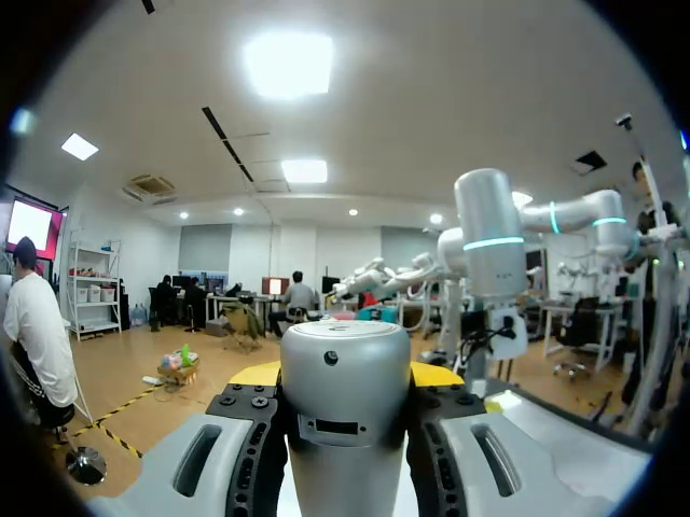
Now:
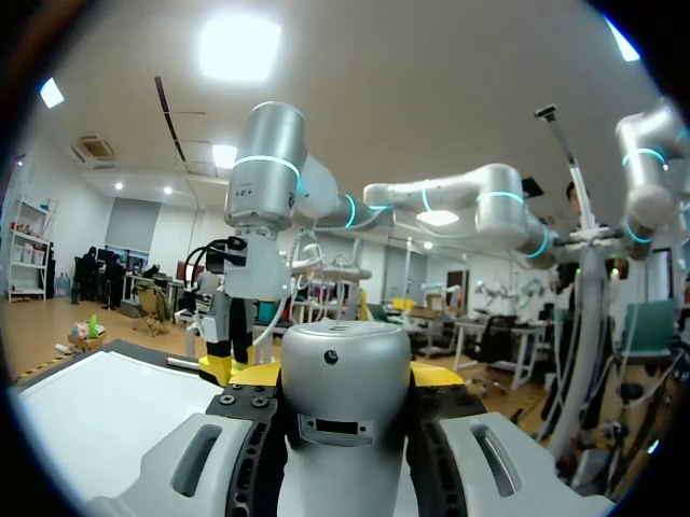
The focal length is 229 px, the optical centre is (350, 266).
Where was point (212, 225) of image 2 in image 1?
[293, 238]
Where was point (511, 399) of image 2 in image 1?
[595, 382]
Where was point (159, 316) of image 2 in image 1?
[251, 333]
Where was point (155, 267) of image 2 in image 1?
[238, 286]
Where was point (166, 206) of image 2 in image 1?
[238, 225]
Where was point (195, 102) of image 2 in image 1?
[255, 125]
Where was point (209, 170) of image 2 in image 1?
[281, 186]
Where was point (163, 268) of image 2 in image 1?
[246, 285]
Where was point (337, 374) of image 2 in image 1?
moved
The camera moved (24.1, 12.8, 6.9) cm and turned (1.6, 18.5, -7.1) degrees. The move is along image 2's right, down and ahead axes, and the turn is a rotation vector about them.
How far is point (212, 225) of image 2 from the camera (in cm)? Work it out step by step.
In image 1: (293, 238)
Lens distortion: too large to triangulate
Depth by eye ≈ 398.9 cm
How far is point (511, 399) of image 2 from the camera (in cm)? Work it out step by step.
In image 1: (595, 382)
Lens distortion: too large to triangulate
Depth by eye ≈ 157.8 cm
